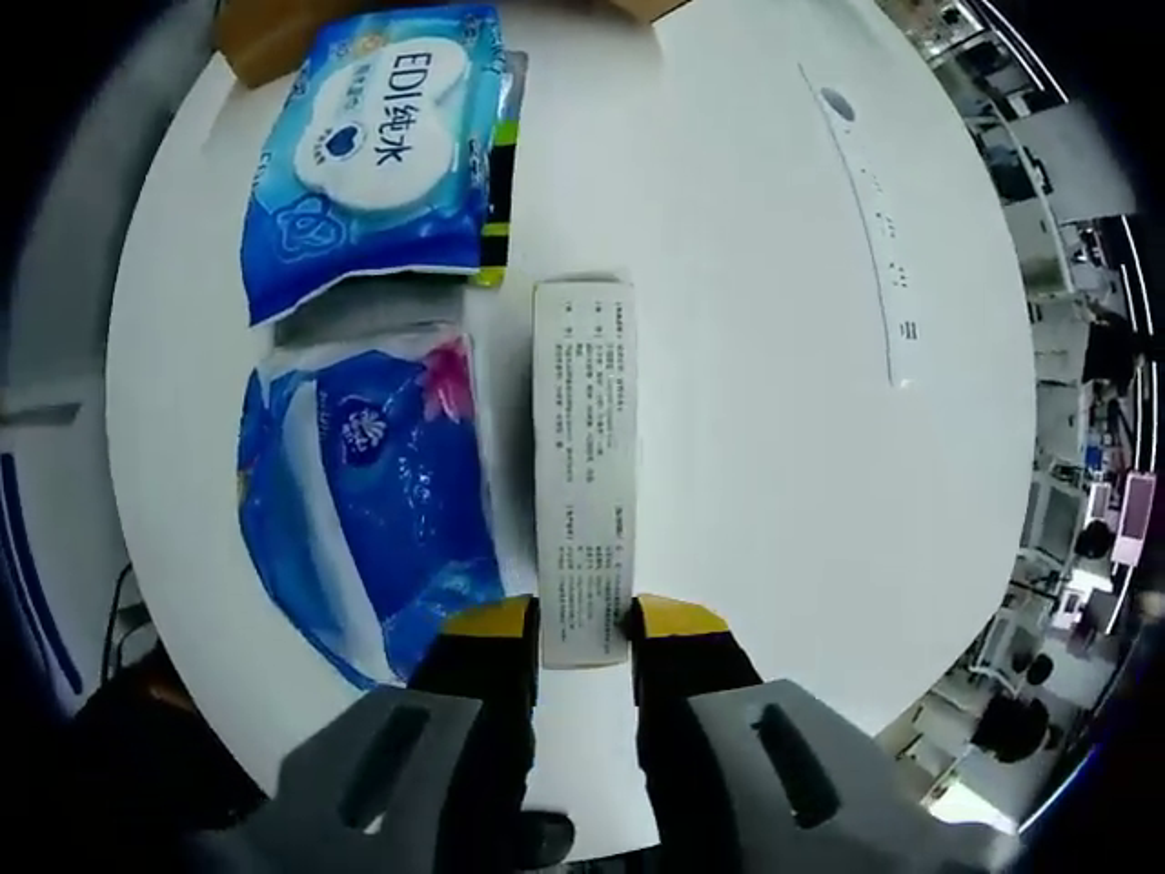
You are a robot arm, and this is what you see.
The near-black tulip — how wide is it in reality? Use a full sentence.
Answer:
I don't see the near-black tulip anywhere in the frame.
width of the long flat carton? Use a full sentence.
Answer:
The width across the long flat carton works out to 0.026m.
